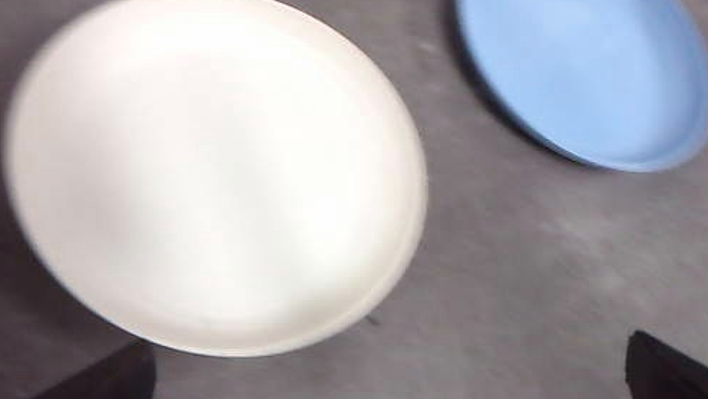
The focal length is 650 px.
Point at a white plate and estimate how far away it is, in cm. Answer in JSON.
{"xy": [214, 172], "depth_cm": 34.3}
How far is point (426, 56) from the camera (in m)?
0.432
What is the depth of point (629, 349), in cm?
12.1
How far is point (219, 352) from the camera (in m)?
0.289
